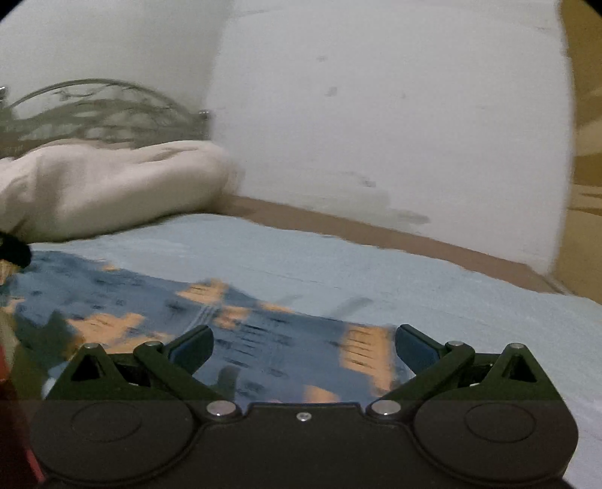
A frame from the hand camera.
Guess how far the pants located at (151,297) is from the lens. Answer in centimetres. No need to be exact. 25
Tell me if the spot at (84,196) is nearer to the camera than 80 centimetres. Yes.
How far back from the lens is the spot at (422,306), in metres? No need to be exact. 0.35
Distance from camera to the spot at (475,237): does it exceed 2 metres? No.
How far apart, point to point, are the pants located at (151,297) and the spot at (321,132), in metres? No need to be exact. 1.49
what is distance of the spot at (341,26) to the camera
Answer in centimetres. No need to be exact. 127
